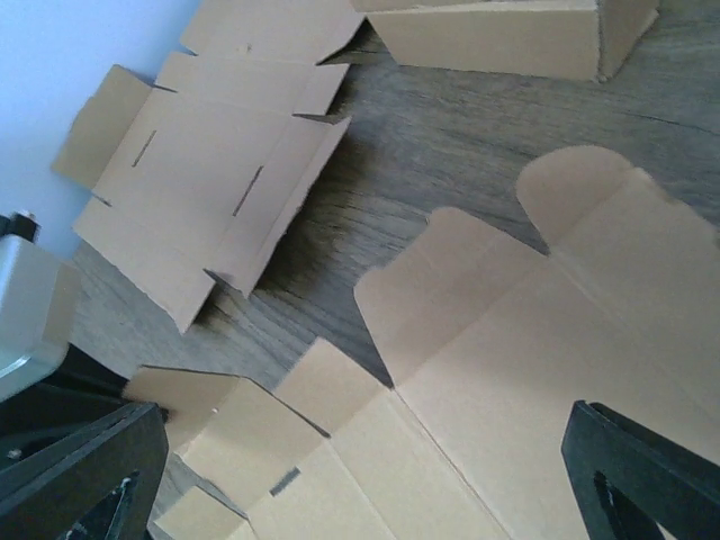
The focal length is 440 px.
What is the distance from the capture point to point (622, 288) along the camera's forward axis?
0.779 feet

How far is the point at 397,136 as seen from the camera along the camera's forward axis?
371mm

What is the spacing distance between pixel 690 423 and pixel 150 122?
676 mm

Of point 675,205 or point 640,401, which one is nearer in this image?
point 640,401

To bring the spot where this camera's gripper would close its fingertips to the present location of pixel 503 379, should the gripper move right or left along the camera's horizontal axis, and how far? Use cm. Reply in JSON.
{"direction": "right", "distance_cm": 8.2}

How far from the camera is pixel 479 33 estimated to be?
0.308 meters

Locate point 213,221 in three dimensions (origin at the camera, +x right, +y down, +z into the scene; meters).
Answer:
(-0.153, -0.052, 0.463)

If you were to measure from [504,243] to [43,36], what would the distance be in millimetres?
637

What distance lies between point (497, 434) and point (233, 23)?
1.951ft

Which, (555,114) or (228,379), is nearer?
(228,379)

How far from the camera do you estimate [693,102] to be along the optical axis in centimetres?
25.7

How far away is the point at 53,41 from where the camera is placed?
568 mm

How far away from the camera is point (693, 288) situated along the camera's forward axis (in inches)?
8.73

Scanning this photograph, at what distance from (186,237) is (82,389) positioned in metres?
0.307

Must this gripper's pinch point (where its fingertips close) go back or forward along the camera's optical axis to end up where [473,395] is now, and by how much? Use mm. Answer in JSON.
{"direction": "forward", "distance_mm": 162}

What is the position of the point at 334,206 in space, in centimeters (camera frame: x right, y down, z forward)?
(-2.0, -5.5, 38.1)

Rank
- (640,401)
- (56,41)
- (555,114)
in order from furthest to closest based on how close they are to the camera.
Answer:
(56,41)
(555,114)
(640,401)

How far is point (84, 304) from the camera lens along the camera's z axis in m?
0.549

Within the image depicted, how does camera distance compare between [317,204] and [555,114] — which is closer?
[555,114]

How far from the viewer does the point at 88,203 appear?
62.9cm

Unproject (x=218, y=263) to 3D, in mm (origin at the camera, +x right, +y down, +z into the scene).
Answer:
(-137, -6, 433)

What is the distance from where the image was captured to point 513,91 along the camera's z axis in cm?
32.6

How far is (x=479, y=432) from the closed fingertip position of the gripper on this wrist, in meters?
0.176

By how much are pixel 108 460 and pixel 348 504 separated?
228mm

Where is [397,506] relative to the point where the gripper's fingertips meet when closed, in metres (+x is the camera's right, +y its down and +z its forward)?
(0.022, 0.104, 0.160)

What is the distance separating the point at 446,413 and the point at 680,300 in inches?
5.43

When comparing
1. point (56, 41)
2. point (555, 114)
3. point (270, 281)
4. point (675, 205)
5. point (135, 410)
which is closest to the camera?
point (135, 410)
